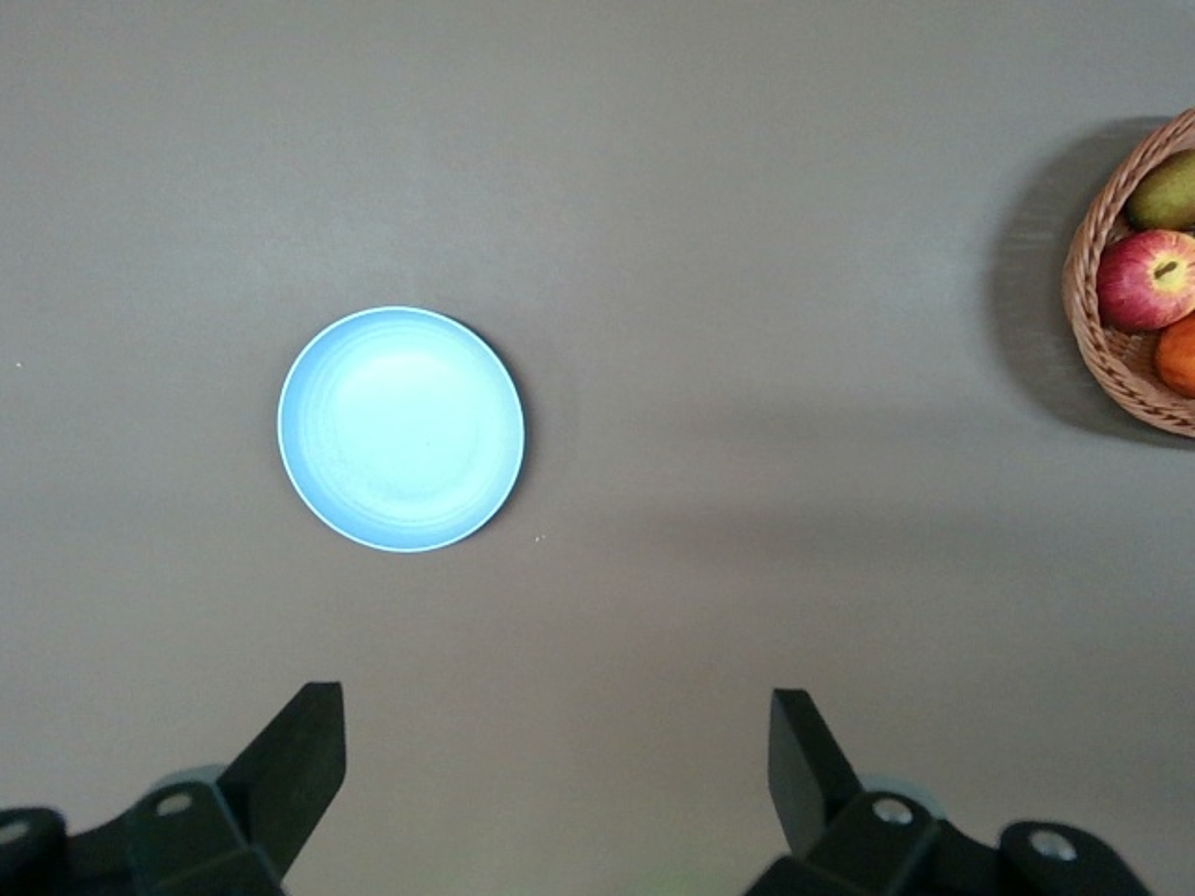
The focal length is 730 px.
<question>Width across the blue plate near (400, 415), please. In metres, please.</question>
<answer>Around 0.20 meters</answer>
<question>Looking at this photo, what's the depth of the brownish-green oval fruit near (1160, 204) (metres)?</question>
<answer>Around 0.52 meters</answer>
